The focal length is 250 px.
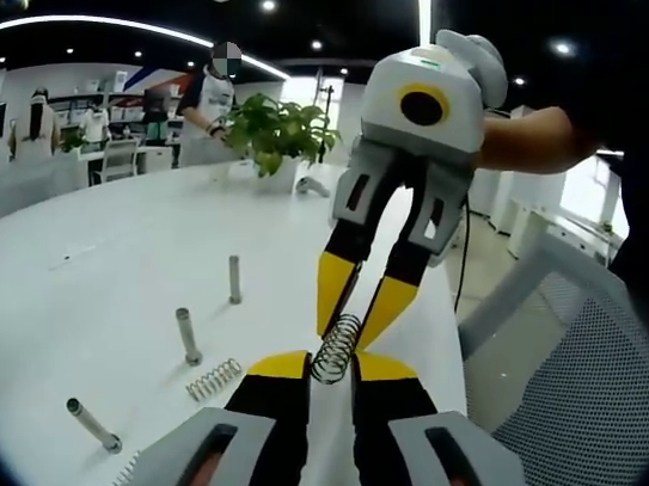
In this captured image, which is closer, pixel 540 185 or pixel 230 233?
pixel 230 233

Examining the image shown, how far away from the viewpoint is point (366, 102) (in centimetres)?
12.9

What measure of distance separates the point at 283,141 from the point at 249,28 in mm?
4377

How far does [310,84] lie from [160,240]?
5580 mm

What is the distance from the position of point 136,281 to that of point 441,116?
37.2 centimetres

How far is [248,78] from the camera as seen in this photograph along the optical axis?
4659mm

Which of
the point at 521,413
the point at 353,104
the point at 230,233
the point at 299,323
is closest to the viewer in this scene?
the point at 521,413

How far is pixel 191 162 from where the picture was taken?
128.7 centimetres

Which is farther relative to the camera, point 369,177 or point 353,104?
point 353,104

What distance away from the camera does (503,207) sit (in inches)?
149.13

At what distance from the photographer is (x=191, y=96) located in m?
1.079

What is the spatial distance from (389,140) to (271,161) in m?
0.637

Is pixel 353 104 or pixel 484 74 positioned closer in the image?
pixel 484 74

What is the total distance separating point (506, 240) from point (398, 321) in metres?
4.632

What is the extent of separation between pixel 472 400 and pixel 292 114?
824 millimetres

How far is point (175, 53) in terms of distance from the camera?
3388 millimetres

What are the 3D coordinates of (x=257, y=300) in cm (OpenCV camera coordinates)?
(-8.0, 6.8, 28.9)

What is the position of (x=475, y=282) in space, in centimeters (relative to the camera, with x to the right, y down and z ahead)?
(147.5, 40.0, 215.6)

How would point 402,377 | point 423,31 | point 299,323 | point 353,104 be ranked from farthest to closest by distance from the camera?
point 353,104
point 423,31
point 299,323
point 402,377

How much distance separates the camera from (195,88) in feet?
3.524

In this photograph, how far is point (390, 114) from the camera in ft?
0.413

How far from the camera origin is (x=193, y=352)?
18.3 cm

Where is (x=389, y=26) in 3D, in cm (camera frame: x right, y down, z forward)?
(90.7, -321.9, 264.4)
